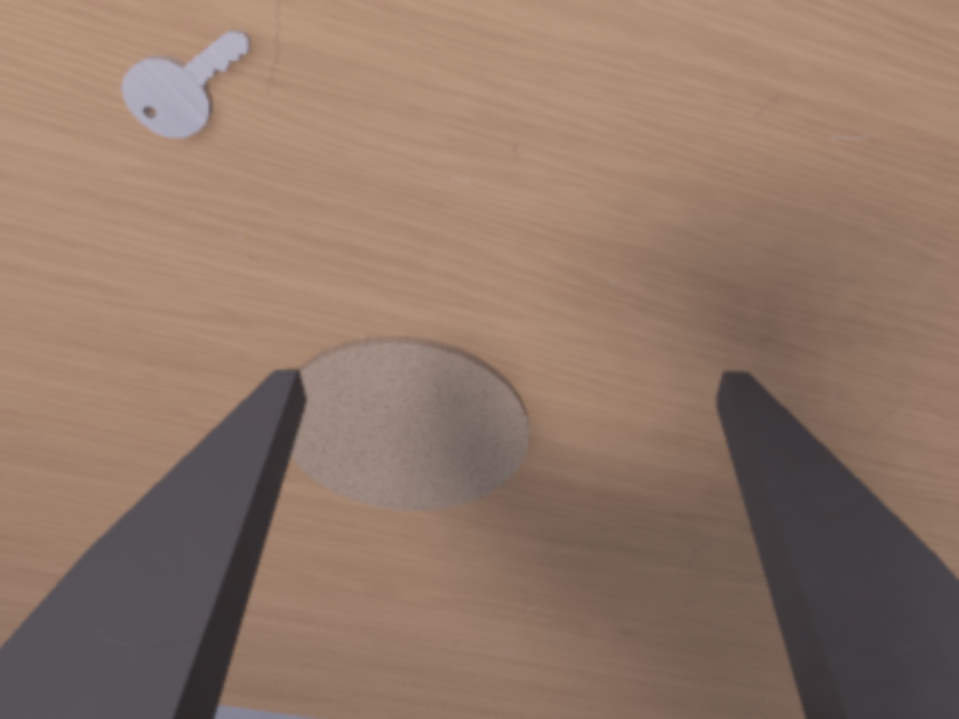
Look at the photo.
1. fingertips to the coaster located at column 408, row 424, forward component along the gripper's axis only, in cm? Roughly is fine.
9 centimeters
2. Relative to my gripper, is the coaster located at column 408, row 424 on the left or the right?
Left
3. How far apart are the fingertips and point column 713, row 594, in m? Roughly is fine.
0.29 meters
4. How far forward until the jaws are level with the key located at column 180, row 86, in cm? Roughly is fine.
10 centimeters
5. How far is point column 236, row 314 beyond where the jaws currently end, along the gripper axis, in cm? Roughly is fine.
10 centimeters
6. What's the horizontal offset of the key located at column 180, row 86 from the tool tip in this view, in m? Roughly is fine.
0.09 meters left
